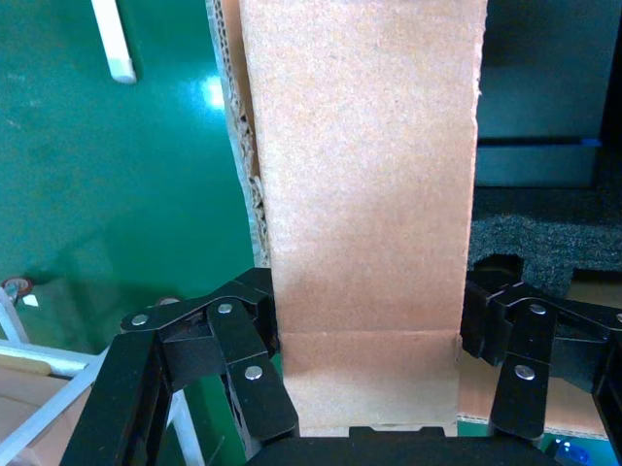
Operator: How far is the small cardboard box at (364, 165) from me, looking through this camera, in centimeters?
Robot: About 11.1 centimeters from the camera.
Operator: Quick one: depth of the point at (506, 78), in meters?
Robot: I'd say 0.396 meters.
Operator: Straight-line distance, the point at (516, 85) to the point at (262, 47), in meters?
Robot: Around 0.374 meters.
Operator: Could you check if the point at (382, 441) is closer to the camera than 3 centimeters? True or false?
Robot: false
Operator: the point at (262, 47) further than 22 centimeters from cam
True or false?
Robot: false
